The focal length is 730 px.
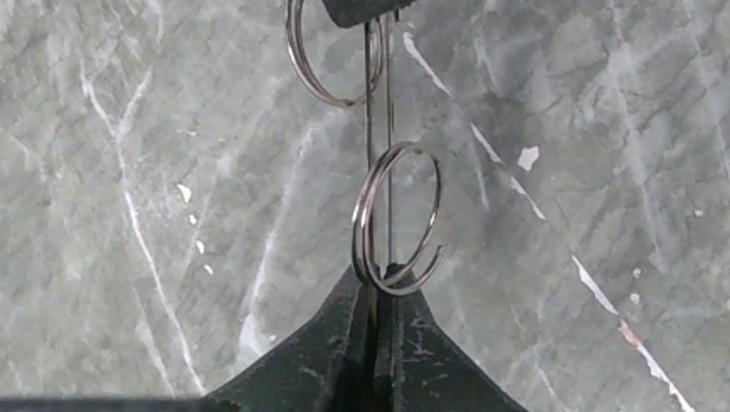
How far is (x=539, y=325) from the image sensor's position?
0.252 metres

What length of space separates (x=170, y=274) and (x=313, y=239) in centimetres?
5.8

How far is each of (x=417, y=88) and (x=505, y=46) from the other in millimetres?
34

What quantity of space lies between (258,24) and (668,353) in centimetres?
18.8

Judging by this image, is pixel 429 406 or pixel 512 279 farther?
pixel 512 279

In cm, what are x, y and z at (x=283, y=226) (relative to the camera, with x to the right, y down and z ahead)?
(-3.0, 0.7, 27.2)

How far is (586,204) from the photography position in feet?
0.810

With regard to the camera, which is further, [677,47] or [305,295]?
[305,295]

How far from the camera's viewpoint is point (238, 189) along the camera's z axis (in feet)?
0.905

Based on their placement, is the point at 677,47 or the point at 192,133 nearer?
the point at 677,47

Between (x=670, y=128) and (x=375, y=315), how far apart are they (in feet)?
0.554

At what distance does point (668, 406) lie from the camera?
0.796 ft

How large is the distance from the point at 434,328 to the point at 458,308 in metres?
0.157

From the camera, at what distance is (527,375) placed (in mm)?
253

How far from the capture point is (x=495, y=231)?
25.4 cm

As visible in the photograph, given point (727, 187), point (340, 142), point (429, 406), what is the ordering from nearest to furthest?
point (429, 406) < point (727, 187) < point (340, 142)

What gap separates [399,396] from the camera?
0.270 ft

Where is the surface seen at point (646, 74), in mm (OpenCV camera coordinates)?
(97, -45, 241)

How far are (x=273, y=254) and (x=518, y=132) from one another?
100 millimetres

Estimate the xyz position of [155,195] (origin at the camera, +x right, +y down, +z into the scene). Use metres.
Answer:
(-0.079, -0.004, 0.284)

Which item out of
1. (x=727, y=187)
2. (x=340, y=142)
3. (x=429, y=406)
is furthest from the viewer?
(x=340, y=142)

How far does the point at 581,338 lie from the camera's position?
0.816 ft

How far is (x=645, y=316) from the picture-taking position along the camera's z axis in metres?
0.243
